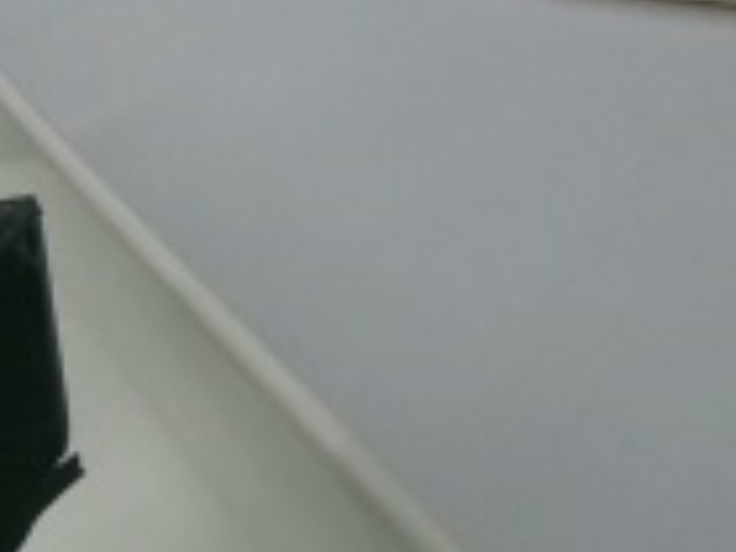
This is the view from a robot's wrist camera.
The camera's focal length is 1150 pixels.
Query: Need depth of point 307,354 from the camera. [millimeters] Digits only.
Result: 255
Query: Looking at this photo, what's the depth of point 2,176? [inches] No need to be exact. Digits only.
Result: 12
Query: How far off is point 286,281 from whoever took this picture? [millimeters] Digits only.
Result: 272
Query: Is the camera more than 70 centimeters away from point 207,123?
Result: No
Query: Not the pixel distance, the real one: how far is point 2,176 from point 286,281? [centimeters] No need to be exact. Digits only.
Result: 8
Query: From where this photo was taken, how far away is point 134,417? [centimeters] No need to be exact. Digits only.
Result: 25
